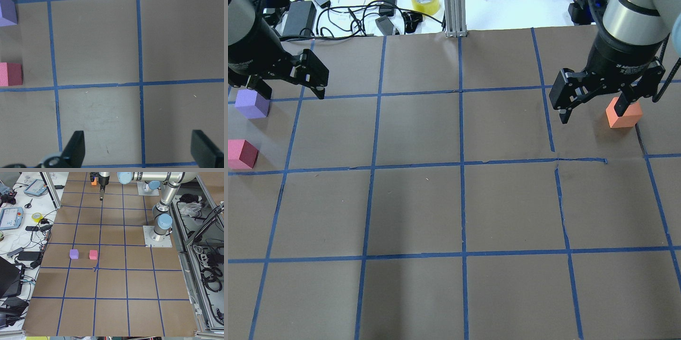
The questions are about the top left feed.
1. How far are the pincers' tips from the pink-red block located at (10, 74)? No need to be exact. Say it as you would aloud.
Four hundred thirty-five millimetres.
